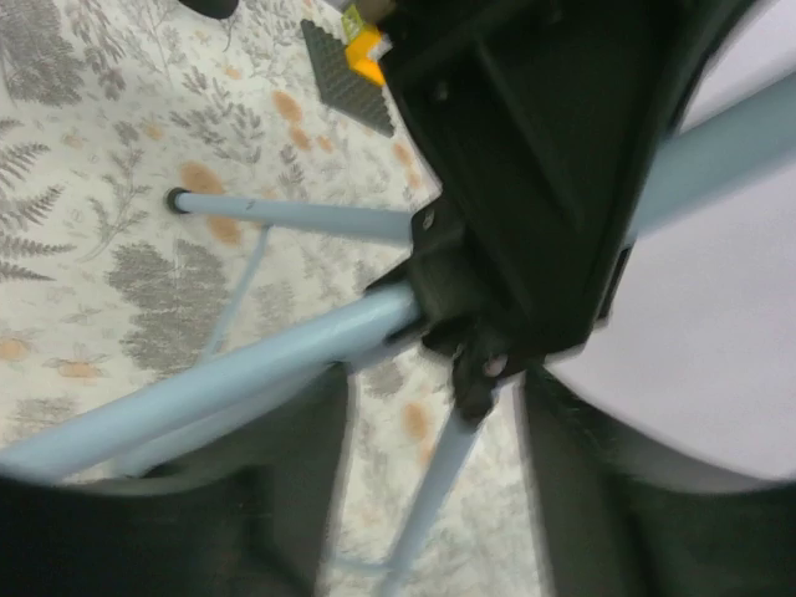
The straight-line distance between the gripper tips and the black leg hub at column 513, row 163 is 5.9cm.
